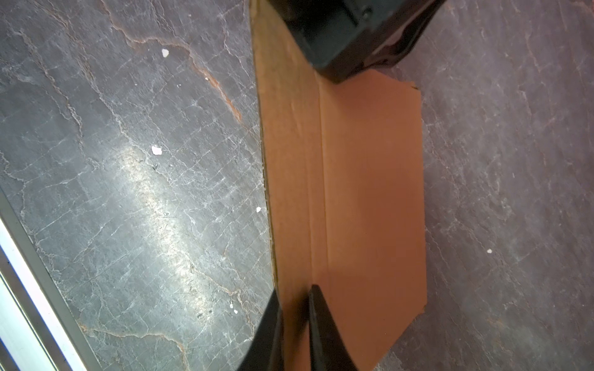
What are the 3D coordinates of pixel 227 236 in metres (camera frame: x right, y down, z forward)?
(-0.063, 0.051, 0.199)

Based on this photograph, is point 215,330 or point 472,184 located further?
point 472,184

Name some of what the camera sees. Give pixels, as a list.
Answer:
- paper box (370, 176)

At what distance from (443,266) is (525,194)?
0.15 m

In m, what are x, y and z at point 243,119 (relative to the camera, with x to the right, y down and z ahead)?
(-0.047, -0.053, 0.198)

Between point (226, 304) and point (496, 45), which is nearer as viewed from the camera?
point (226, 304)

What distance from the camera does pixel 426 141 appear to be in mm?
243

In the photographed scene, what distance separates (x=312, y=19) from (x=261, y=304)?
22.1 centimetres

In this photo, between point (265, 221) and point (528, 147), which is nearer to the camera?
point (265, 221)

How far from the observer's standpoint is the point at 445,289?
0.846 ft

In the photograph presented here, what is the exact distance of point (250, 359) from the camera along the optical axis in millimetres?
59

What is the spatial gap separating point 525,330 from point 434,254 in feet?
0.63

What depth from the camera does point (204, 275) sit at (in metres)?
0.20

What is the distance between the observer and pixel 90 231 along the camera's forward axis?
175mm

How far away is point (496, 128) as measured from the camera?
0.27 m

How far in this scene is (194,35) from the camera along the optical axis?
186mm

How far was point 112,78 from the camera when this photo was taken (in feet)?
0.57

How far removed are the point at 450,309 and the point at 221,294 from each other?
0.28 m
